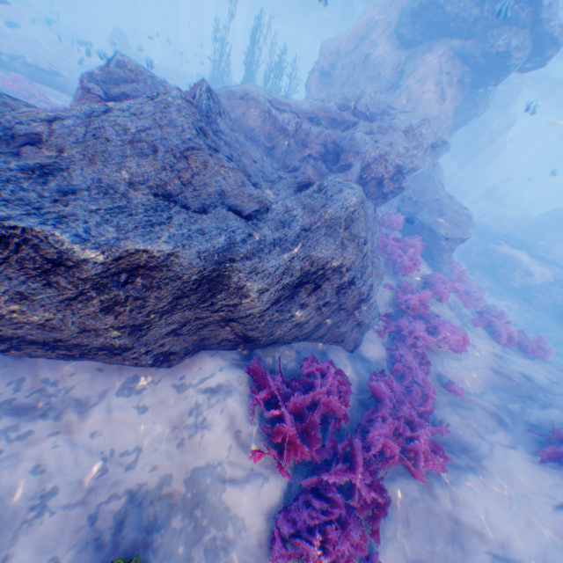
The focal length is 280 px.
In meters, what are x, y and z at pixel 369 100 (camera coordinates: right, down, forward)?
(3.41, -7.03, 10.95)

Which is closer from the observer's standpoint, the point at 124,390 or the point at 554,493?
the point at 124,390

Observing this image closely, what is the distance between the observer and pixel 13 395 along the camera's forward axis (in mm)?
4156

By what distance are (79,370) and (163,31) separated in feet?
255

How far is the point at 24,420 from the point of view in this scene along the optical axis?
4.03 metres

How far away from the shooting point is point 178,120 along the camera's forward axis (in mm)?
4742

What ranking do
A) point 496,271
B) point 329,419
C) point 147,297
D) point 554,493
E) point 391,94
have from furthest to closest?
point 496,271 → point 391,94 → point 554,493 → point 329,419 → point 147,297

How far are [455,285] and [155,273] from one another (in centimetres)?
1261

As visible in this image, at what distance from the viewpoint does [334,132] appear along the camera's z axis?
9.62 m

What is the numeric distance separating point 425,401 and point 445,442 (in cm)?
91

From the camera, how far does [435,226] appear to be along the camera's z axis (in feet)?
42.6

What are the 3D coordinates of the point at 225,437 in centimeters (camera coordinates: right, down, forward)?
(-84, 234, 423)

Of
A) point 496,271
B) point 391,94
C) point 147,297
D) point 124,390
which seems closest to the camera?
point 147,297

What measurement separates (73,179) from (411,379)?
803 cm

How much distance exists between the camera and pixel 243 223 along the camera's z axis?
13.8 feet

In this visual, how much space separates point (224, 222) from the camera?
4074mm

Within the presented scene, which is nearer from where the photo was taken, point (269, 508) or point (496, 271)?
point (269, 508)

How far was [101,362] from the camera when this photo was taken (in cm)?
477

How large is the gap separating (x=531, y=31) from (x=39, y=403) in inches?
811

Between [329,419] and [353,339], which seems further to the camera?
[353,339]

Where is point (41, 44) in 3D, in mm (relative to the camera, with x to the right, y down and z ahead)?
(-21289, -21055, 25000)

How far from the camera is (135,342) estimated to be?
4.00m

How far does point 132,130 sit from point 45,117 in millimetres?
1144
